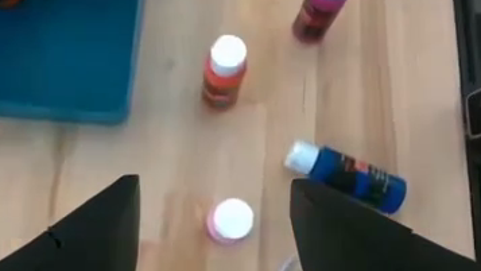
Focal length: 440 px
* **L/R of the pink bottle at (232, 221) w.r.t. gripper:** right
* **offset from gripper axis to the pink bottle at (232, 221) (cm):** right: 3; down: 11
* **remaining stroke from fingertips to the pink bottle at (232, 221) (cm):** 15
